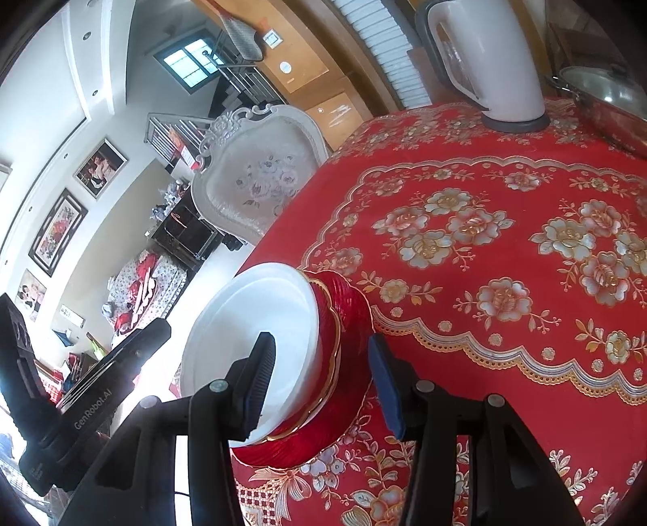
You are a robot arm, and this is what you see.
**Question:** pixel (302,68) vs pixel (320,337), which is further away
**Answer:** The more distant is pixel (302,68).

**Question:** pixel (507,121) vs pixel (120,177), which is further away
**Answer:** The more distant is pixel (120,177).

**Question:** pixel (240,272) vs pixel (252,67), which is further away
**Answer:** The more distant is pixel (252,67).

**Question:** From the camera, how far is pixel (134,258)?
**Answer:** 302 centimetres or so.

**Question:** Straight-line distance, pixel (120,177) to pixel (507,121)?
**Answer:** Close to 436 centimetres.

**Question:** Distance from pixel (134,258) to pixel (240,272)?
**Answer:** Around 369 centimetres, point to point.

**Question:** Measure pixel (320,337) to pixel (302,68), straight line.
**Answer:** 117 centimetres or so.

